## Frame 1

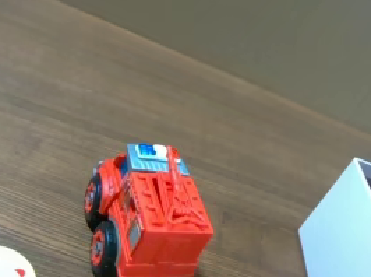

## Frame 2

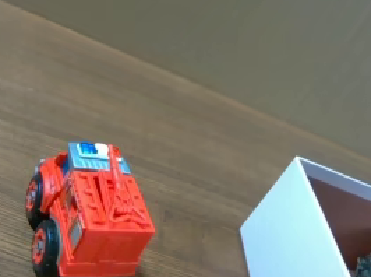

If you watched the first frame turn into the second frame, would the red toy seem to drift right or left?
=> left
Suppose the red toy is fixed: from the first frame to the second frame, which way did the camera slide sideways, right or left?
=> right
